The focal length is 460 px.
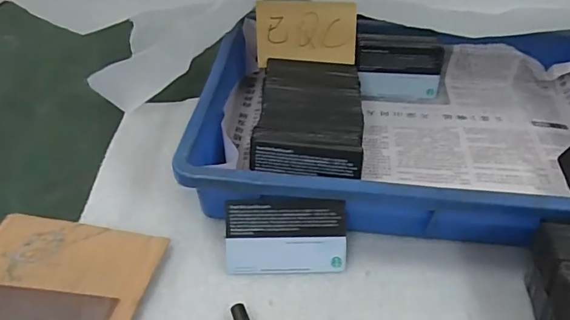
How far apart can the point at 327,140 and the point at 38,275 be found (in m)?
0.230

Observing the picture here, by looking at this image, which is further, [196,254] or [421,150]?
[421,150]

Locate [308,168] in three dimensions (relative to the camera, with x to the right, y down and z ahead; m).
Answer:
(0.019, 0.006, 0.355)

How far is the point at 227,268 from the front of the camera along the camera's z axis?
12.77 inches

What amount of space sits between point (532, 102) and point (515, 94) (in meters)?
0.018

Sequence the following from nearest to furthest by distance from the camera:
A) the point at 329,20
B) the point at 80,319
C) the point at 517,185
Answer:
the point at 80,319, the point at 517,185, the point at 329,20

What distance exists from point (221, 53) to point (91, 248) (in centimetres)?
20.4

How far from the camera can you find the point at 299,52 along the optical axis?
0.432 m

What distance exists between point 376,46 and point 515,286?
0.833 ft

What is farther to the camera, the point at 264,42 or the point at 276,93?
the point at 264,42

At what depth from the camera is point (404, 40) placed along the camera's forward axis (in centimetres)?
45.4

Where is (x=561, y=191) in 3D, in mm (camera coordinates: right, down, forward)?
(230, 27, 380)

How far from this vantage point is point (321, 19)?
1.376 feet

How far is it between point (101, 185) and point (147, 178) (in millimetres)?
38

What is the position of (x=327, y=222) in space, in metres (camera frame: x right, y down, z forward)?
(0.030, 0.044, 0.325)

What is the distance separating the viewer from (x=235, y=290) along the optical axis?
12.47 inches

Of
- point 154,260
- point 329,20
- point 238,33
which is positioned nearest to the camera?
point 154,260

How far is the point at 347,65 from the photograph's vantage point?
0.432 m

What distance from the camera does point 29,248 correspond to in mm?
336

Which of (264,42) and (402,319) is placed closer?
(402,319)

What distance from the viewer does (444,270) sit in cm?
32.8

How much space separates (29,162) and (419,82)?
38.2 centimetres

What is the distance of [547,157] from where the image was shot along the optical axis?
0.406 metres
